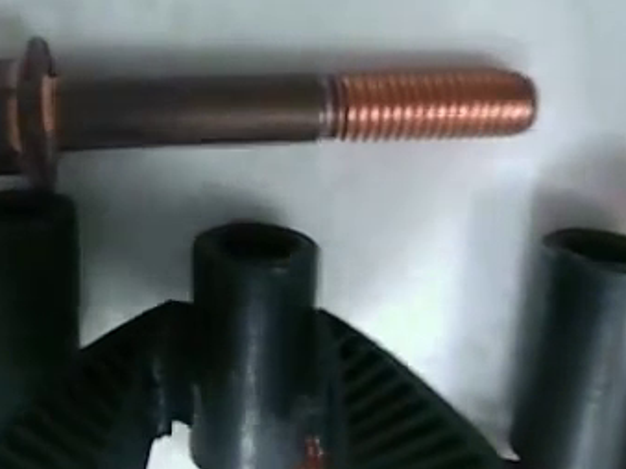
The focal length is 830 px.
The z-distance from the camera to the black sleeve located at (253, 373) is 12.5 centimetres.
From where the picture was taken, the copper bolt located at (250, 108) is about 12.9 centimetres away.
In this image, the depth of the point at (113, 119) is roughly 12.7 centimetres.
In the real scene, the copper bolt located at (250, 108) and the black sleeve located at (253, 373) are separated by 4.1 centimetres, point to point.
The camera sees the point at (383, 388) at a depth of 11.5 centimetres.
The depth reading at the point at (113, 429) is 10.5 centimetres.
